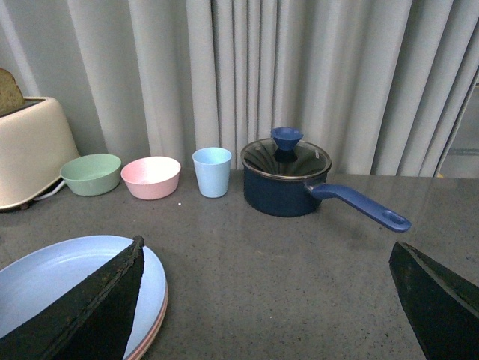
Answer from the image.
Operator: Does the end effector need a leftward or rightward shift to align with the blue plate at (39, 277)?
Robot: left
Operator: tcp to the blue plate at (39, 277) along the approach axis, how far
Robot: 208 mm
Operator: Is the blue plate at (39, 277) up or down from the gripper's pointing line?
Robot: down
